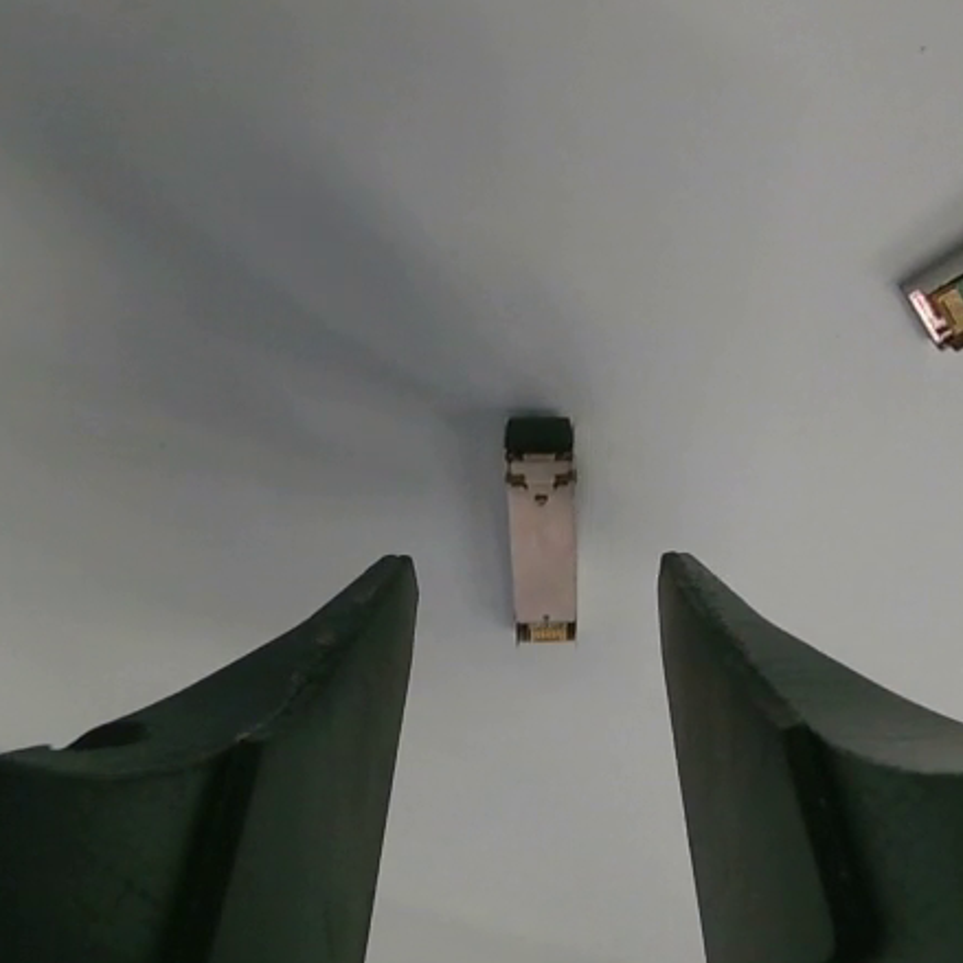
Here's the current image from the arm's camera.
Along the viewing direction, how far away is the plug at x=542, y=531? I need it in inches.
~6.8 inches
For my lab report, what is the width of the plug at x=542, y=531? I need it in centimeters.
~1.3 centimeters
